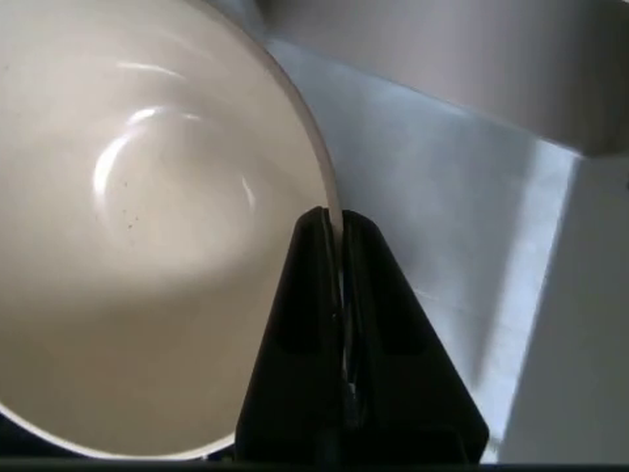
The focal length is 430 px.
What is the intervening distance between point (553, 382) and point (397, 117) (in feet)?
1.225

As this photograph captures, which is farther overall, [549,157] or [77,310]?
[549,157]

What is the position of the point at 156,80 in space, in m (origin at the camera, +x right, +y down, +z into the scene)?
(-0.058, -0.057, 0.157)

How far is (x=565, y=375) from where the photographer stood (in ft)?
1.550

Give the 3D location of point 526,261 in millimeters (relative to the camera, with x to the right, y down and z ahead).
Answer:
(297, 36, 611)

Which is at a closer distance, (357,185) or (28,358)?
(28,358)

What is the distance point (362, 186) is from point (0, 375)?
1.663 ft

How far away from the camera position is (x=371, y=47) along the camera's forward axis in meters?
0.463

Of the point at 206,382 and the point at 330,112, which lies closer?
the point at 206,382

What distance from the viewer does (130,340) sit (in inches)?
6.94

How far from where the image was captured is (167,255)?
18.6 centimetres

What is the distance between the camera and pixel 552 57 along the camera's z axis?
450mm

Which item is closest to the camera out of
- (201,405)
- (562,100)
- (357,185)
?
(201,405)

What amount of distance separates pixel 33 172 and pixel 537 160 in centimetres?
58.9

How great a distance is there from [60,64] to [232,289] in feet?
0.339

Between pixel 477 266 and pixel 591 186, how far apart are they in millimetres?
182

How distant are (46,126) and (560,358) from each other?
53.1cm

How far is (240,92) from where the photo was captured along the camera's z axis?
0.145 m

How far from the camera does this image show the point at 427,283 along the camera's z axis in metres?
0.628

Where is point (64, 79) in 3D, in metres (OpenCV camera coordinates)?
(-0.090, -0.057, 0.152)

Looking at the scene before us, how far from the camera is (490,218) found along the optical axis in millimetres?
603

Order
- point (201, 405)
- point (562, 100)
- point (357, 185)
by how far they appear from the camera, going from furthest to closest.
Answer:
1. point (357, 185)
2. point (562, 100)
3. point (201, 405)

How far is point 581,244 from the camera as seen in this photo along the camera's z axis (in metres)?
0.488
